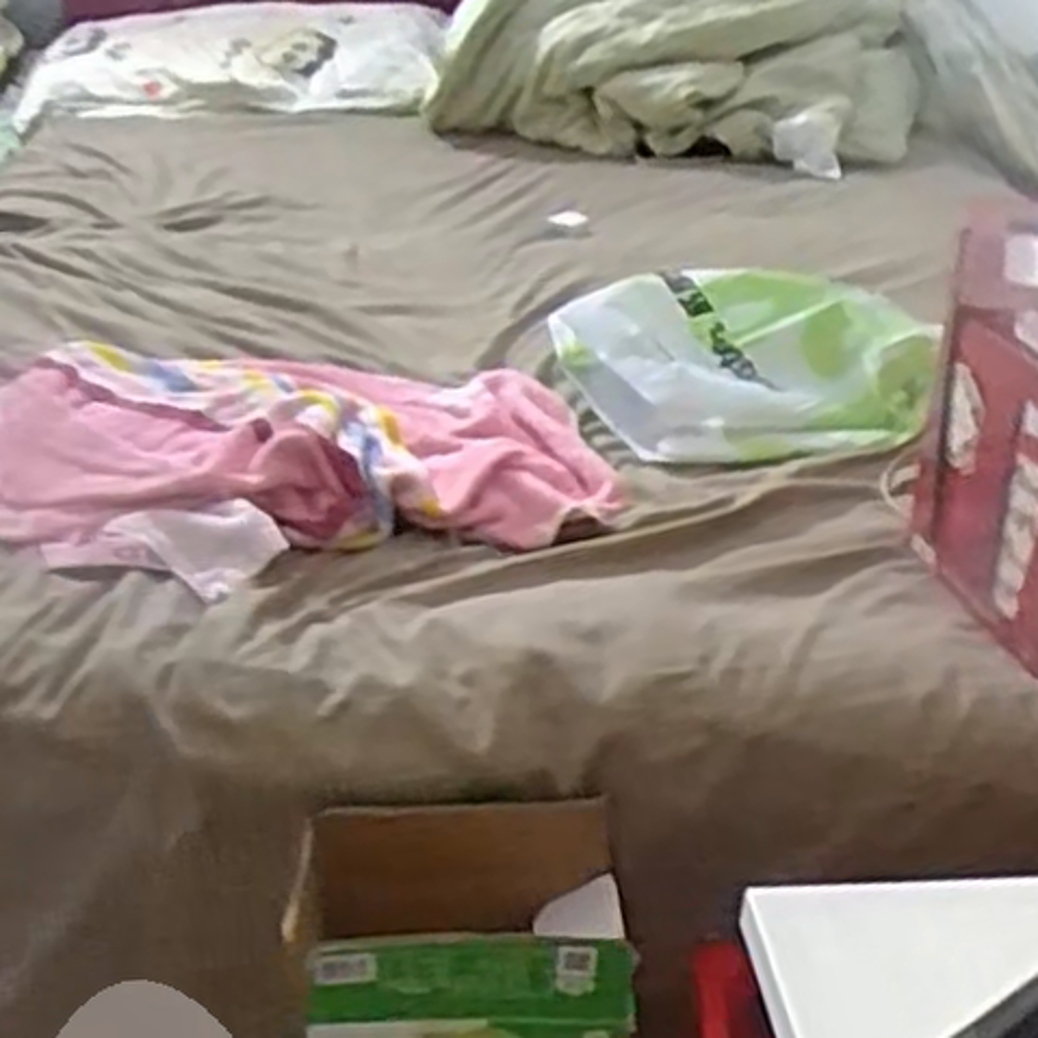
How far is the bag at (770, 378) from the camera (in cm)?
117.5
